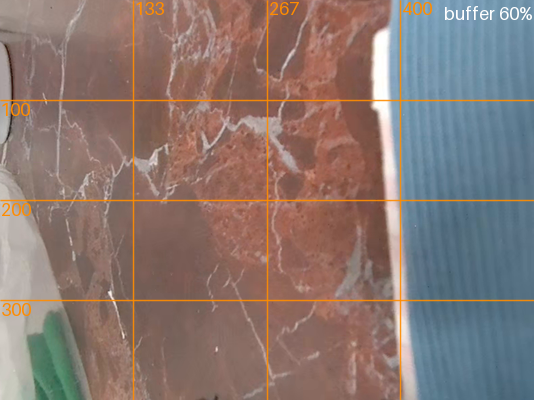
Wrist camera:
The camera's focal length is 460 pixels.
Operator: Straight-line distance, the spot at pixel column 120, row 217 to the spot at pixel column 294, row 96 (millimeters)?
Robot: roughly 138 mm
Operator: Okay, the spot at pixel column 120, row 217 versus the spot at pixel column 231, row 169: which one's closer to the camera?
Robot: the spot at pixel column 231, row 169
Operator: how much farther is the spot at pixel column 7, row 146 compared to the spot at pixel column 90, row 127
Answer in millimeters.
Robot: roughly 171 mm
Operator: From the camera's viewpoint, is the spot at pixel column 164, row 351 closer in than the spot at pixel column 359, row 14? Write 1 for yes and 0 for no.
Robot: 0
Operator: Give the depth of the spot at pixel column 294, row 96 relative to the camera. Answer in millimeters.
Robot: roughly 128 mm
